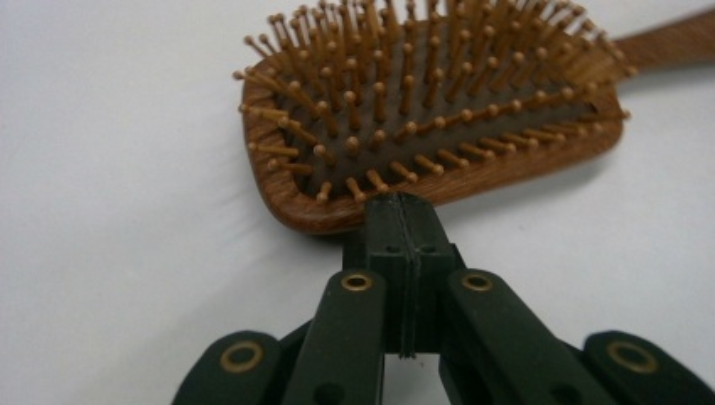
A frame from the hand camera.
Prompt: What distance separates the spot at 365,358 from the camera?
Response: ~0.052 m.

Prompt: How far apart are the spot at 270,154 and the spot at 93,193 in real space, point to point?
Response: ~0.077 m.

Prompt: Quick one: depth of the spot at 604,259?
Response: ~0.116 m.

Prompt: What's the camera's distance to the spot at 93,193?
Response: ~0.132 m.

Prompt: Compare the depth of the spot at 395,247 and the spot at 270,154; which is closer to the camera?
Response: The spot at 395,247.

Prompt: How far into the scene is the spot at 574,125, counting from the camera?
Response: ~0.110 m.

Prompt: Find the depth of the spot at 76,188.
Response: ~0.134 m.

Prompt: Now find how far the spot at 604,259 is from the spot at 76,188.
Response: ~0.184 m.

